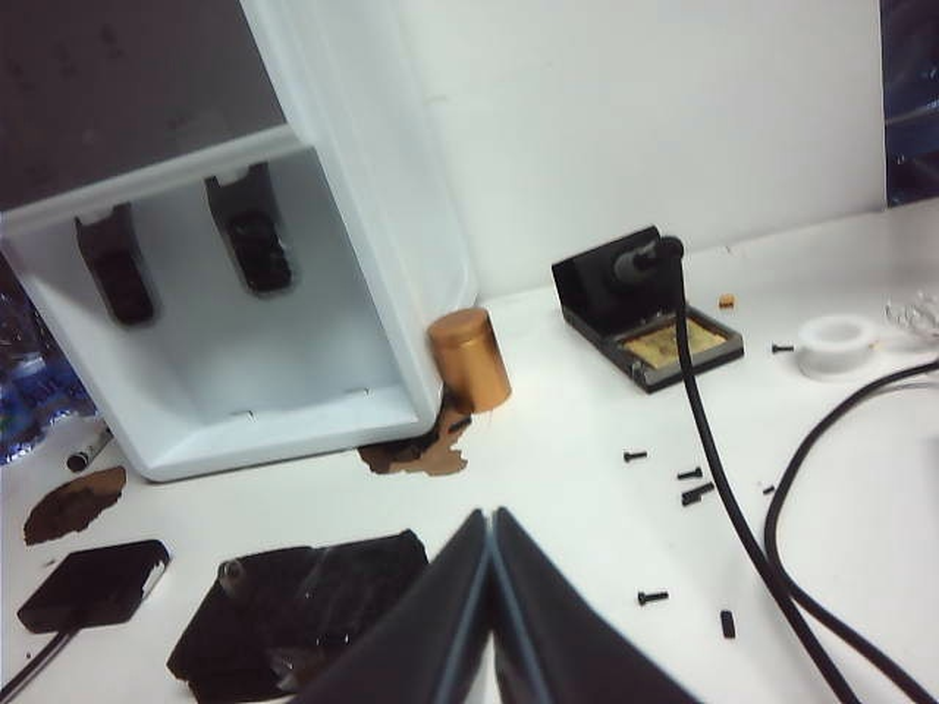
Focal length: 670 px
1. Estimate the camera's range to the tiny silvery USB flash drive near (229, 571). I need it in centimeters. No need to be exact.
34 centimeters
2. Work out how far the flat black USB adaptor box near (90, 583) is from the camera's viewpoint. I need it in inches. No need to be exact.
16 inches
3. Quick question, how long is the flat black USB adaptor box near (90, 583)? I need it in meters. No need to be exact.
0.08 meters
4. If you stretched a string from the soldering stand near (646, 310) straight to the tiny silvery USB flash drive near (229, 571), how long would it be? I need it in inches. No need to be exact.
13 inches
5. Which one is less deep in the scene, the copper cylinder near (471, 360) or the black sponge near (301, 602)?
the black sponge
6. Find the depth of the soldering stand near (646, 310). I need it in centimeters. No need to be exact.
49 centimeters
